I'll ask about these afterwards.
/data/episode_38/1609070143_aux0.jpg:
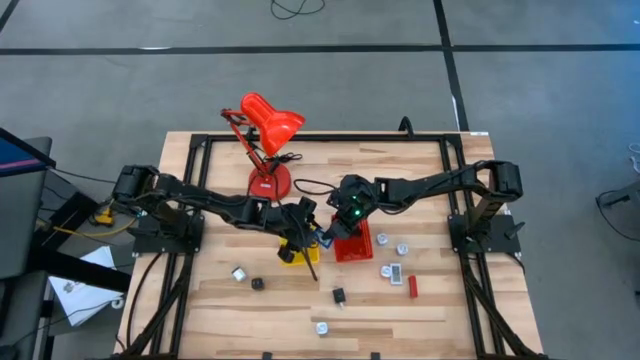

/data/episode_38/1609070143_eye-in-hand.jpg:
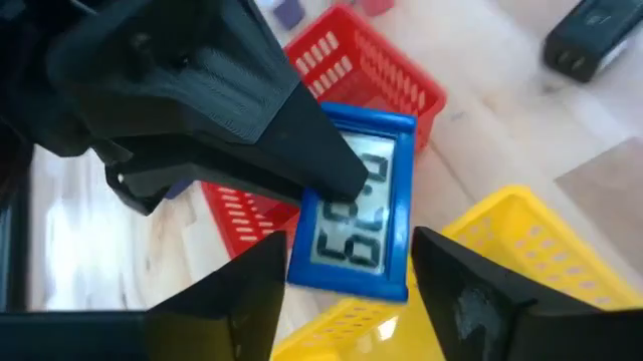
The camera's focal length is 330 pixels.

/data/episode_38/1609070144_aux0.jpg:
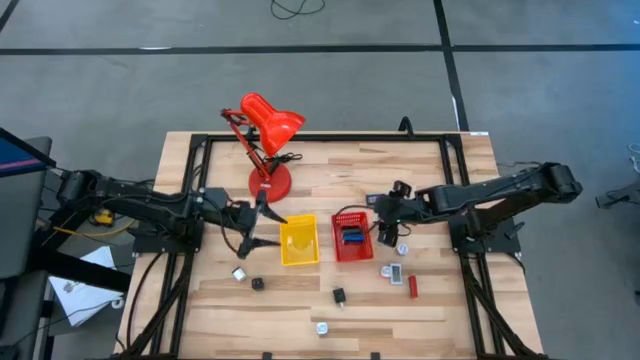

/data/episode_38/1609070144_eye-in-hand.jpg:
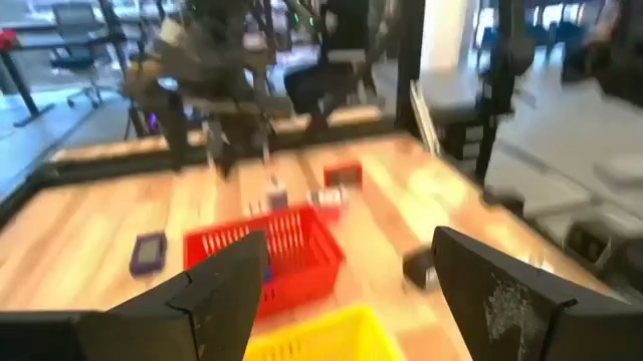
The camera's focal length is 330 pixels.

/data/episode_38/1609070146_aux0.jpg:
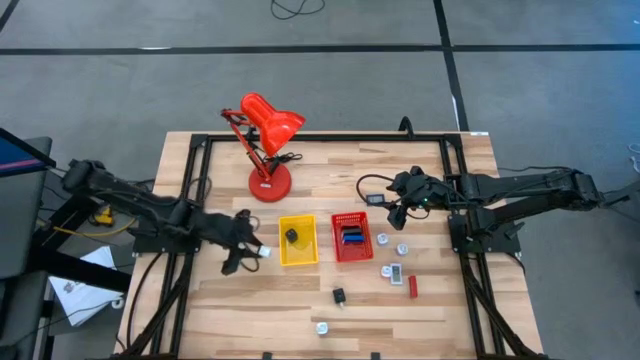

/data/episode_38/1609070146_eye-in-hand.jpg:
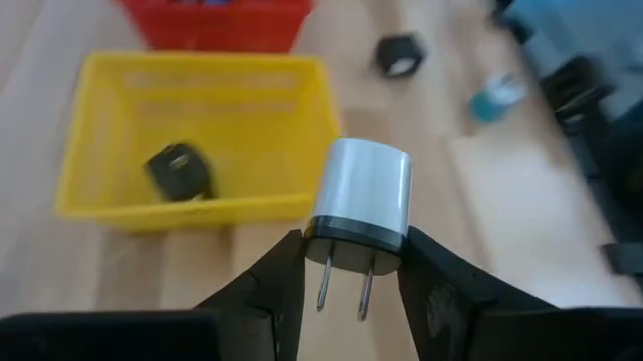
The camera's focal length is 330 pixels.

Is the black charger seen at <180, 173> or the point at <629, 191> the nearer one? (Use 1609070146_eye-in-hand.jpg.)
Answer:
black charger seen at <180, 173>
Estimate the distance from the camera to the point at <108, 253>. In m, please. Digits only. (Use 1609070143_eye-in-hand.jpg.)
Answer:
0.329
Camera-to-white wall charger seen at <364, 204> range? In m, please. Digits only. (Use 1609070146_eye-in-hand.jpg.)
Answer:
0.091
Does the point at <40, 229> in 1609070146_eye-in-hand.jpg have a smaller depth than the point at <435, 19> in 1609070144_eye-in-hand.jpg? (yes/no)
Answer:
Yes
